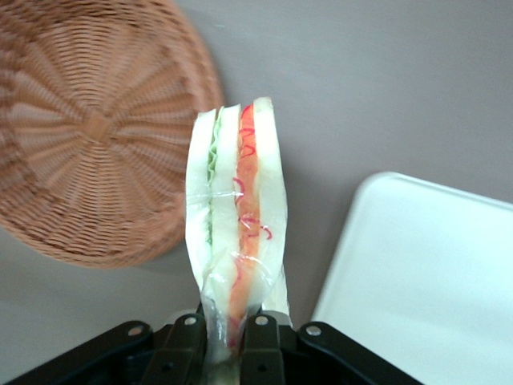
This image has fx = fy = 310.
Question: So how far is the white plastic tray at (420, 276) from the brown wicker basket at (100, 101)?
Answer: around 40.1 centimetres

